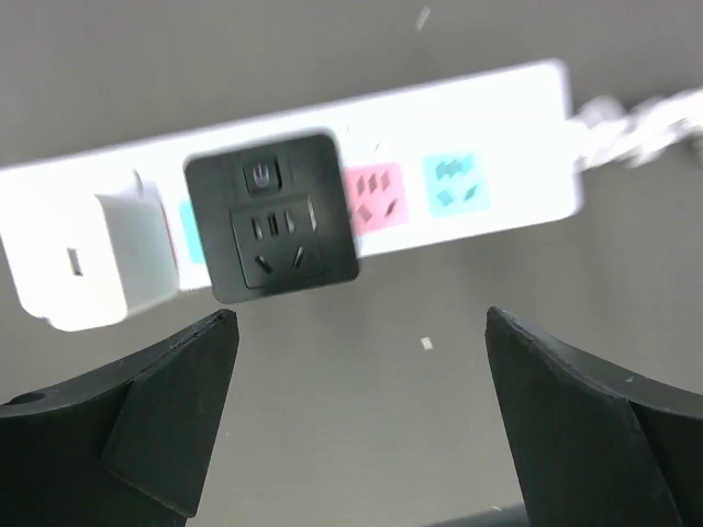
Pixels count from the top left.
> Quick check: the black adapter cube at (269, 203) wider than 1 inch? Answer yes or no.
yes
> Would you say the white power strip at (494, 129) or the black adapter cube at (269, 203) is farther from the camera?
the white power strip
